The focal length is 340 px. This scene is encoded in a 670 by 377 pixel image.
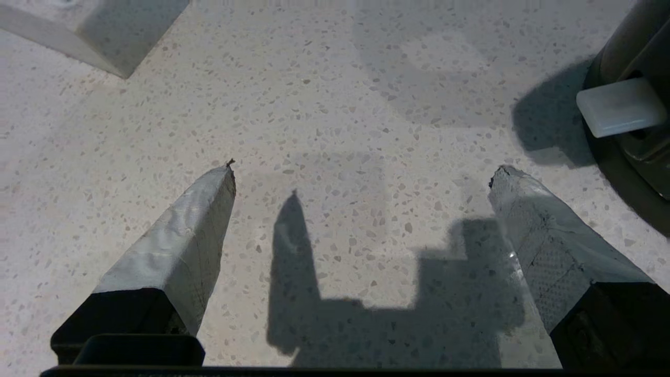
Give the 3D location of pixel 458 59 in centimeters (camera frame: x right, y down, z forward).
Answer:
(6.7, -7.4, 18.6)

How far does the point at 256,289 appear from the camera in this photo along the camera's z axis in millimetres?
157

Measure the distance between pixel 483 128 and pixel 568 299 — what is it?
107mm

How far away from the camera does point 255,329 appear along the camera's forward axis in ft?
0.494

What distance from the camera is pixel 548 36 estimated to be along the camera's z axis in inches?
7.13

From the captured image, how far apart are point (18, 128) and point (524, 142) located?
1.043 feet

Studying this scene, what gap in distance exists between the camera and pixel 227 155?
188 millimetres

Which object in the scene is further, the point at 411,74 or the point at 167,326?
the point at 411,74

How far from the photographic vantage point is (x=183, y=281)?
8.3 cm

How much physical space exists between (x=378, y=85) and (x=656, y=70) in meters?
0.116

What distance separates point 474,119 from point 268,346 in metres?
0.147

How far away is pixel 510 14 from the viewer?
19.1 centimetres

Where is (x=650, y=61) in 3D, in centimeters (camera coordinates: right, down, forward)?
(10.0, -4.2, 10.7)

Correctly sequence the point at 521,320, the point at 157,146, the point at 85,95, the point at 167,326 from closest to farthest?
the point at 167,326
the point at 521,320
the point at 157,146
the point at 85,95

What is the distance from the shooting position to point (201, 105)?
0.206m

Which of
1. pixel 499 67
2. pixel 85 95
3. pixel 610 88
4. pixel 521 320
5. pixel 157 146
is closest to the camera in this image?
pixel 610 88

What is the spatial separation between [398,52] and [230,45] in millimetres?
111

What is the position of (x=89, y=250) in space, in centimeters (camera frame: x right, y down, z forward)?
(-13.6, 3.1, 18.0)

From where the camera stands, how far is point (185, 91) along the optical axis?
0.699 ft

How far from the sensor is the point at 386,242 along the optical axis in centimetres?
15.5

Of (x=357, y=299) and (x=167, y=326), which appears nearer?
(x=167, y=326)

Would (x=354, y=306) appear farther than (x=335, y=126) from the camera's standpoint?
No

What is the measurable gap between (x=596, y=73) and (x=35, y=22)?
0.328 metres
